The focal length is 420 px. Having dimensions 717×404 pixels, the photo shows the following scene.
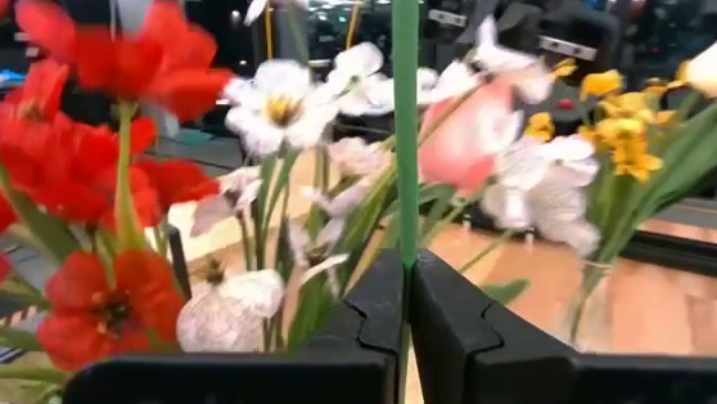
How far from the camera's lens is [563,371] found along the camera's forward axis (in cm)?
3.6

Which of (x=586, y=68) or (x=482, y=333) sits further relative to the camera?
(x=586, y=68)

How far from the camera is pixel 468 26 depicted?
0.419 metres

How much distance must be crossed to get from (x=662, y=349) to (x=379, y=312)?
528mm

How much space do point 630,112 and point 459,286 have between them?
280mm

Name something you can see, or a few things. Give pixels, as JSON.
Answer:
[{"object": "green flower stem", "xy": [407, 115]}]

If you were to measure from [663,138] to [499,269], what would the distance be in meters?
0.353

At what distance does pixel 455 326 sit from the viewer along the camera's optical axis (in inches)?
2.56

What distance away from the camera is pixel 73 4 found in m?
3.819

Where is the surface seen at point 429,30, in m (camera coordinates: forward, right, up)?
(0.436, 0.075, 0.181)

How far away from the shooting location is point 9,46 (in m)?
2.603

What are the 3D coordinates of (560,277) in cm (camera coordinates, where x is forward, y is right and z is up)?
(59.3, 28.8, -10.7)

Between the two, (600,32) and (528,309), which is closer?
(600,32)

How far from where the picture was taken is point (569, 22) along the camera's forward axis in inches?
14.26

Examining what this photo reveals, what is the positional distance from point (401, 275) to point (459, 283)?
1.2 cm

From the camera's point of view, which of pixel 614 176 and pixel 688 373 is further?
pixel 614 176

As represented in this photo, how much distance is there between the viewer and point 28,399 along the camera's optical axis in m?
0.327

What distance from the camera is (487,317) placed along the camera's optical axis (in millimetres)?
68
